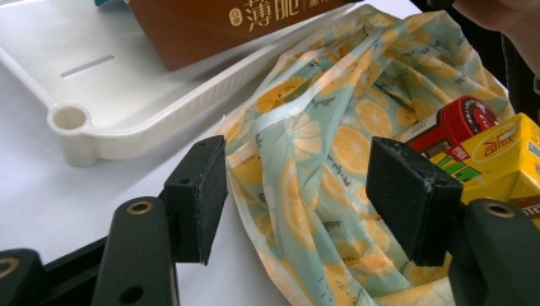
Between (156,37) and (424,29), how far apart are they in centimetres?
22.2

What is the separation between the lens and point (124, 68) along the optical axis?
0.620 feet

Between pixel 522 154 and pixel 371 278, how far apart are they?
0.335 ft

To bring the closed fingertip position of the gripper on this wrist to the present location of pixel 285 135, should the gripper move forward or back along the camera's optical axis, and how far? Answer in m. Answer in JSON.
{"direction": "forward", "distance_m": 0.029}

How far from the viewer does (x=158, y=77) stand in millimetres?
197

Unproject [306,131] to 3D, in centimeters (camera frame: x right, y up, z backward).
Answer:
(2.0, 1.2, -15.4)

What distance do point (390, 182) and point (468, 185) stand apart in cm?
10.4

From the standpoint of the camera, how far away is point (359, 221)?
5.71 inches

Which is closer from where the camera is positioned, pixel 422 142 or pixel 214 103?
pixel 214 103

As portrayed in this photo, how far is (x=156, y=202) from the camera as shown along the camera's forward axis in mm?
71

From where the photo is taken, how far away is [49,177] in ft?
0.47

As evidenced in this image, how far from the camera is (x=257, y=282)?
0.16 metres

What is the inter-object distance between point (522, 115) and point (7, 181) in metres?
0.29

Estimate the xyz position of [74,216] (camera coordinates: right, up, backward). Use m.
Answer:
(-0.100, -0.032, -0.141)

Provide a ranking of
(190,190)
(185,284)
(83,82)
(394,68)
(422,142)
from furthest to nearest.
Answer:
(394,68) > (422,142) > (83,82) > (185,284) > (190,190)

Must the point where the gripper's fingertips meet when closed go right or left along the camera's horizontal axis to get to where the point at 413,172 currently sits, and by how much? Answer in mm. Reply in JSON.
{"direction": "right", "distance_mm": 32}

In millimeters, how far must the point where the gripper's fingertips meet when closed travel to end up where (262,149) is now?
30

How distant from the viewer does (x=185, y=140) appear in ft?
0.60

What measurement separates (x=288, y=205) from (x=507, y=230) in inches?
3.20

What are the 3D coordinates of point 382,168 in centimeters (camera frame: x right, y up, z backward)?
(4.0, -0.6, -9.8)

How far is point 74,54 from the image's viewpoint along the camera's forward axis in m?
0.18

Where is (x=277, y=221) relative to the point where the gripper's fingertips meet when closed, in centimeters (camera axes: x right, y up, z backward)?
(-0.6, -3.1, -2.4)

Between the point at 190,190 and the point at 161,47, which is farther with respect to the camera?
the point at 161,47

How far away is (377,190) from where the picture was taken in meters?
0.10

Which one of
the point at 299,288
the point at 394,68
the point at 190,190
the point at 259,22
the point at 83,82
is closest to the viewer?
the point at 190,190

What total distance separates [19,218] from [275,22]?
7.59 inches

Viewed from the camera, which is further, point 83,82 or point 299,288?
point 83,82
